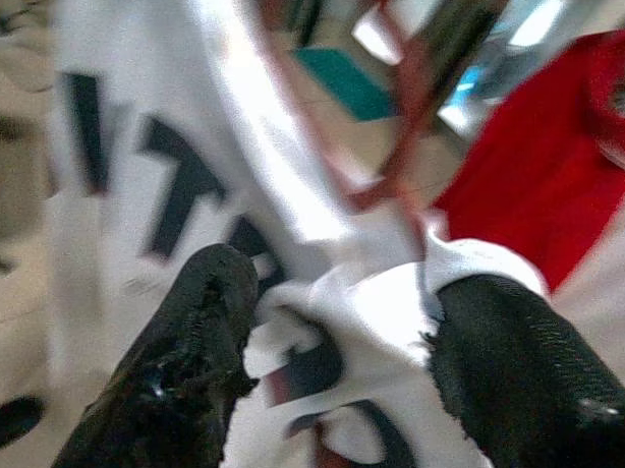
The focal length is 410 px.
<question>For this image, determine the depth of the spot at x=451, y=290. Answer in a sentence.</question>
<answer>Looking through the camera, the spot at x=451, y=290 is about 8.3 centimeters away.</answer>
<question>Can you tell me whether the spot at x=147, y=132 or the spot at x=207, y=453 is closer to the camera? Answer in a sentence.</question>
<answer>When the spot at x=147, y=132 and the spot at x=207, y=453 are compared by distance to the camera, the closer is the spot at x=207, y=453.</answer>
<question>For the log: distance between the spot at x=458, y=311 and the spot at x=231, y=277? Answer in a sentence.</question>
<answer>The estimated distance from the spot at x=231, y=277 to the spot at x=458, y=311 is 4.5 centimeters.</answer>
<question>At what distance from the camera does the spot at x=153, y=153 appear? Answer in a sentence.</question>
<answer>The estimated depth of the spot at x=153, y=153 from the camera is 24.7 centimeters.</answer>
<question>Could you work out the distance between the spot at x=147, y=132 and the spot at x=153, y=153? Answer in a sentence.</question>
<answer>The actual distance between the spot at x=147, y=132 and the spot at x=153, y=153 is close to 1.2 centimeters.</answer>
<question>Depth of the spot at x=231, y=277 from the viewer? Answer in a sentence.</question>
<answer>The estimated depth of the spot at x=231, y=277 from the camera is 8.4 centimeters.</answer>
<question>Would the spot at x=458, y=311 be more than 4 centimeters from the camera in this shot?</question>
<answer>Yep.</answer>
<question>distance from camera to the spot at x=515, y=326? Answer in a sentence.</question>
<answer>The range from the camera to the spot at x=515, y=326 is 6.9 centimeters.</answer>
